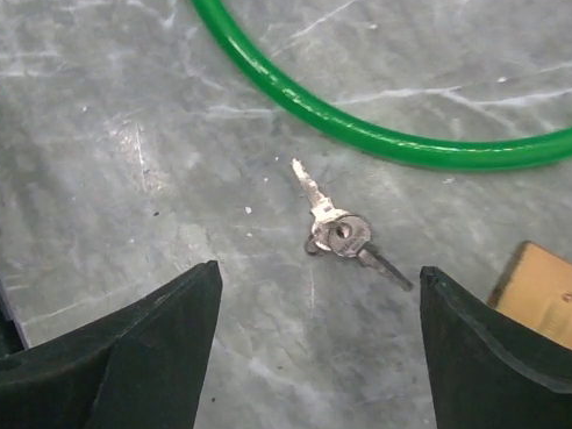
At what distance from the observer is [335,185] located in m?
0.223

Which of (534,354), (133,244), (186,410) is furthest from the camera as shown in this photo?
(133,244)

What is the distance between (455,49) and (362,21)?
43 mm

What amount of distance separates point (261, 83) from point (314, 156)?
3.9cm

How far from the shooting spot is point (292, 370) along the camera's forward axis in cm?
22.4

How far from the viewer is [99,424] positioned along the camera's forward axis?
0.080 metres

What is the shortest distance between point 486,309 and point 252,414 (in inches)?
5.97

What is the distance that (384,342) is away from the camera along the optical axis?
0.218 metres

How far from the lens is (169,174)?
235 mm

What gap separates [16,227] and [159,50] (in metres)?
0.105

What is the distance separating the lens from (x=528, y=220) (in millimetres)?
210

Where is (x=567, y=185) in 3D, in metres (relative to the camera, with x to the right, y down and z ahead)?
(0.123, -0.013, 0.208)

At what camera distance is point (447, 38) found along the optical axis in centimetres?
21.8

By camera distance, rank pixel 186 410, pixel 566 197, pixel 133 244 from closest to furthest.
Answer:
1. pixel 186 410
2. pixel 566 197
3. pixel 133 244

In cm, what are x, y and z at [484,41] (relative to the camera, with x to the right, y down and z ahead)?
(8.8, -7.7, 21.5)

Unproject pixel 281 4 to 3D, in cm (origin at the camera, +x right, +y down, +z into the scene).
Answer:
(-0.1, -9.5, 22.9)

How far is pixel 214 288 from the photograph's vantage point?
0.517 feet

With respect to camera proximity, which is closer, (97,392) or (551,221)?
(97,392)

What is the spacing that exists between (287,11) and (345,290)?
12.8 centimetres

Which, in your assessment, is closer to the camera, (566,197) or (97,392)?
(97,392)

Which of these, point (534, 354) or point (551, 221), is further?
point (551, 221)

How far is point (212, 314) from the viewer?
14.7 cm

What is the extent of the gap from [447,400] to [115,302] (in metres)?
0.170
